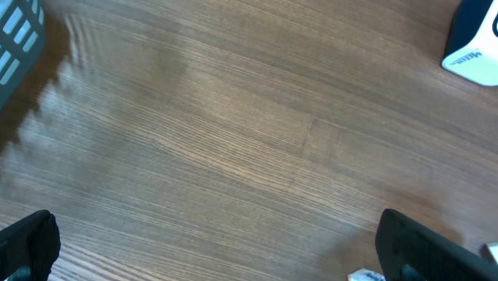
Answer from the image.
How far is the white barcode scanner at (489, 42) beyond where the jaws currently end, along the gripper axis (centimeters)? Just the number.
30.0

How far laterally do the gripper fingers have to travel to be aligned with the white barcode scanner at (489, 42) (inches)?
right: 12.6

